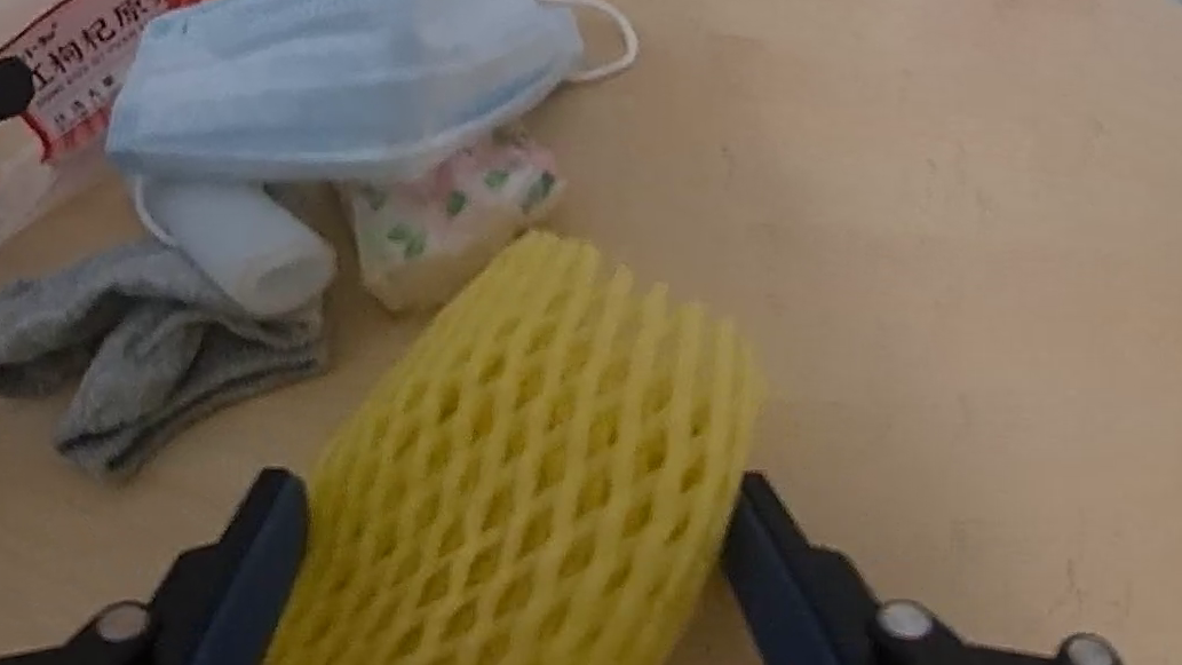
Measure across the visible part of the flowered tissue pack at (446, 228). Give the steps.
Real size ~ 4.8 cm
Opposite edges: (358, 259), (561, 188)
Size in pixels = sqrt((561 - 358)**2 + (259 - 188)**2) = 215 px
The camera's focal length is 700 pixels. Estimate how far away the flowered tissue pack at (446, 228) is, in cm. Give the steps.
Distance = focal length * real size / size in pixels = 700 * 4.8 / 215 = 15.6 cm
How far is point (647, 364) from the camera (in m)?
0.10
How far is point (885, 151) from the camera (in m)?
0.18
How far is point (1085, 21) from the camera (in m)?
0.22
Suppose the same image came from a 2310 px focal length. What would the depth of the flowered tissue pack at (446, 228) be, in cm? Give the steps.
Distance = focal length * real size / size in pixels = 2310 * 4.8 / 215 = 51.6 cm
